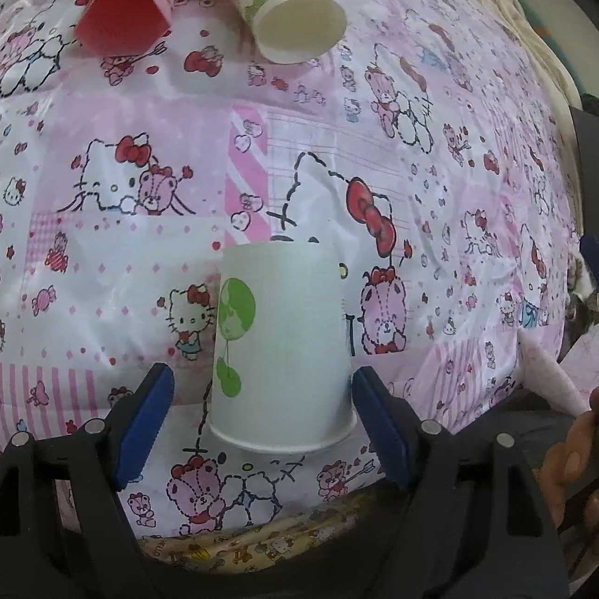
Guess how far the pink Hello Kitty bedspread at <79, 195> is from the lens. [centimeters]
Estimated at 13.0 centimeters.
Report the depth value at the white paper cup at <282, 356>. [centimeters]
Looks like 10.5 centimeters.
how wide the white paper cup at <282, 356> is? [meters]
About 0.056 meters across.
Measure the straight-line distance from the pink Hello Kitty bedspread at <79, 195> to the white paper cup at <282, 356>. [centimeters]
That's roughly 13.8 centimeters.
